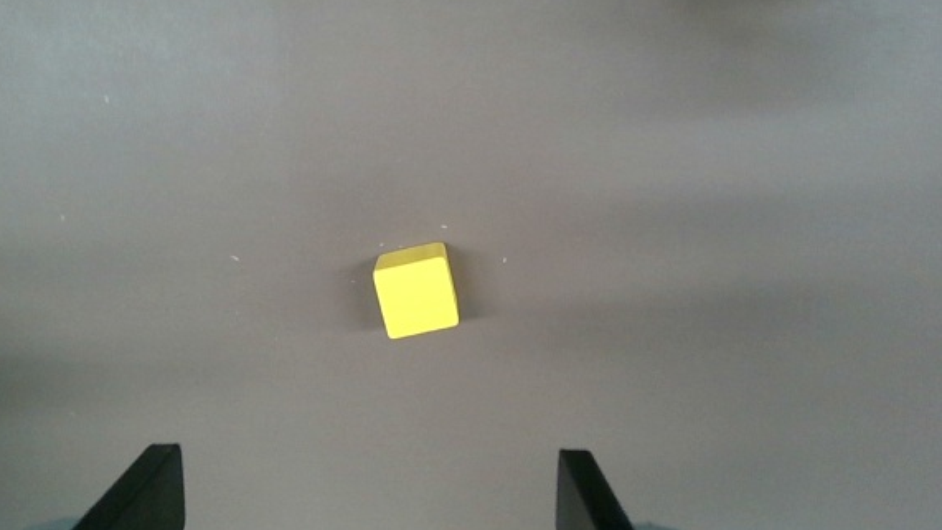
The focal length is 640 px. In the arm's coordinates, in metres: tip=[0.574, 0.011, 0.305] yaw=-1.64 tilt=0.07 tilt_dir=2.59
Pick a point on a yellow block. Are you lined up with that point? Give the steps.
Yellow block: at (411, 278)
Where the gripper would land: (412, 239)
Offset right in the picture ≈ 0.001 m
Offset up in the picture ≈ -0.016 m
Picture right, in the arm's axes = (cos(yaw), sin(yaw)) = (cos(-1.64), sin(-1.64)) = (-0.069, -0.998)
Picture up, in the arm's axes = (-sin(yaw), cos(yaw)) = (0.998, -0.069)
Move = offset right × picture right + offset up × picture up = 0.001 × (-0.069, -0.998) + (-0.016) × (0.998, -0.069) = (-0.016, 0.000) m
New position = tip + move = (0.574, 0.011) + (-0.016, 0.000) = (0.558, 0.011) m
Length of the move = √((-0.016)² + 0.000²) = 0.016 m
Lined up (within 0.02 m)? 0.016 < 0.02, so yes
